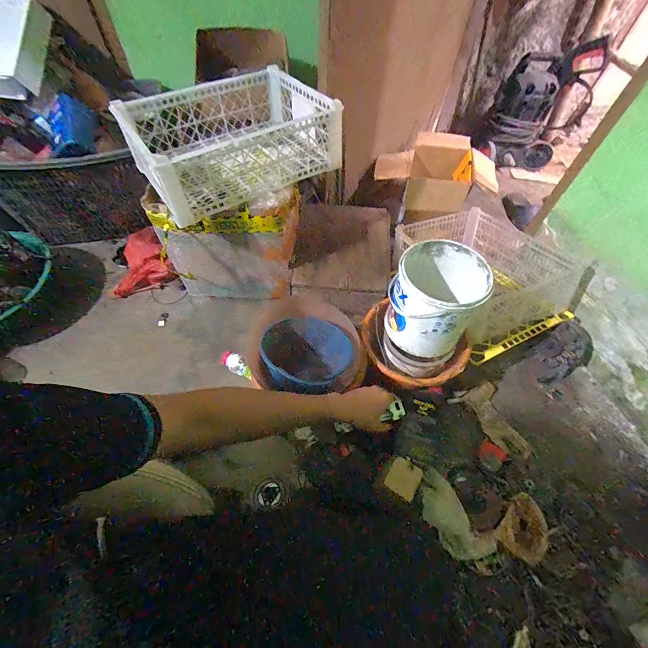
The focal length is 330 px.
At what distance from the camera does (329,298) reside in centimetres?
97.9

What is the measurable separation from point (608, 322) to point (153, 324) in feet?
4.072

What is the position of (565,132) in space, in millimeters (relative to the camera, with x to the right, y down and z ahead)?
(1152, -914, 1568)

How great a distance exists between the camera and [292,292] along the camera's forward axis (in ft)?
3.159

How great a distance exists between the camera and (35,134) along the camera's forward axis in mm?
825

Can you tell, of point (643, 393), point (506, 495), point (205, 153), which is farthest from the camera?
point (643, 393)

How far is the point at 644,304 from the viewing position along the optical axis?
31.34 inches

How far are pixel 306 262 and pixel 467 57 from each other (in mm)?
1119

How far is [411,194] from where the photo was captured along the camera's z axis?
3.566 feet

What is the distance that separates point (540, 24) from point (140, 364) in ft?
6.060

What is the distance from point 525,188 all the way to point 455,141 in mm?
445

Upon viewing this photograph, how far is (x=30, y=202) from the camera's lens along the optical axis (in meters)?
0.894

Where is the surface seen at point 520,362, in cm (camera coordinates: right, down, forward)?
(53.8, 10.4, 90.0)

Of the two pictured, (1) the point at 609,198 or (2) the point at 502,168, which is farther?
(2) the point at 502,168

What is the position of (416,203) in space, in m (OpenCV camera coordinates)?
(0.312, -0.406, 1.104)

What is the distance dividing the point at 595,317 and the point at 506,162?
91.0 cm

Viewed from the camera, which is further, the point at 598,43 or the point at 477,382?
the point at 598,43

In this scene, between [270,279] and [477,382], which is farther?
[270,279]

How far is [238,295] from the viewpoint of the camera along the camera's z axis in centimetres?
98.7

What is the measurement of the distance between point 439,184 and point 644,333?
0.680m

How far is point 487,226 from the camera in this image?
1075 mm

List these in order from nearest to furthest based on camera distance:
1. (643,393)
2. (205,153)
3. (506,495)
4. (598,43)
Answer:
1. (205,153)
2. (506,495)
3. (643,393)
4. (598,43)

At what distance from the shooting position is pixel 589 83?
1.411 metres
